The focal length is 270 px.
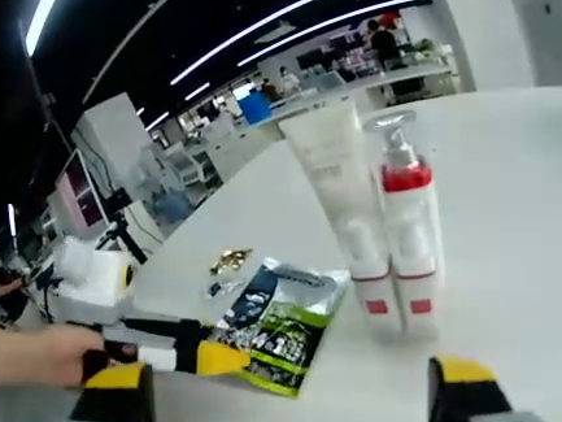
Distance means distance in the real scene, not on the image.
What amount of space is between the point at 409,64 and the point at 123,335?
386.1 cm

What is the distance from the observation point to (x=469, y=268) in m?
0.22

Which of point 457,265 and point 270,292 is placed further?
point 270,292

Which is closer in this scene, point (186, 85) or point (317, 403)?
point (317, 403)

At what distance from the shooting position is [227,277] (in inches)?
16.37

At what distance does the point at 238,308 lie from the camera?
29.3 centimetres

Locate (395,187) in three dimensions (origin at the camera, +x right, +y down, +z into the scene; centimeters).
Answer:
(7.9, -1.8, 17.7)

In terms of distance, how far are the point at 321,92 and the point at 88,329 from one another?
354.2cm

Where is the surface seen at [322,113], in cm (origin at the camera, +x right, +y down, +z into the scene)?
(2.8, -6.9, 18.2)

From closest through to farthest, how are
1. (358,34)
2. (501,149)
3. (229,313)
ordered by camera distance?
(229,313) < (501,149) < (358,34)

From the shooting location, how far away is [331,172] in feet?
0.65

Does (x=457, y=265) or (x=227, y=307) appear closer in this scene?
(x=457, y=265)

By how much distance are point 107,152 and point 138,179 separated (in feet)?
2.45

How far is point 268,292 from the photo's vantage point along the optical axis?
304 mm

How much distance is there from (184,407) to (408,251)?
0.877 ft

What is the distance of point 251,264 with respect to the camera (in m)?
0.42

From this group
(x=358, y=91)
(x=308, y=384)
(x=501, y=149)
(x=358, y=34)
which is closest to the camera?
(x=308, y=384)

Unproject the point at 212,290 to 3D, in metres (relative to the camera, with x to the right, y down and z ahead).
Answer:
(-0.109, 0.122, 0.403)

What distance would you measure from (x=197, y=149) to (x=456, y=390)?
3.59 metres

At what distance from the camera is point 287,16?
14.706 feet

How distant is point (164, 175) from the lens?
12.614 ft

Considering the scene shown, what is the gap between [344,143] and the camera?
185 mm

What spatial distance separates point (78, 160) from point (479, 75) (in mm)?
2832
